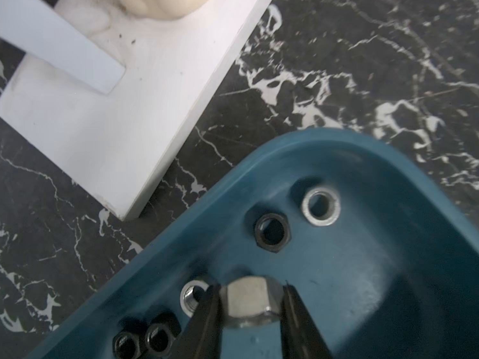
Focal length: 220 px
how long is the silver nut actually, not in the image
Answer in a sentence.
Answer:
The length of the silver nut is about 23 mm.
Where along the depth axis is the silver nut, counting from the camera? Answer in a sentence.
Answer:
The estimated depth of the silver nut from the camera is 79 mm.
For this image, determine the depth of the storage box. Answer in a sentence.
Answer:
The camera is separated from the storage box by 142 mm.
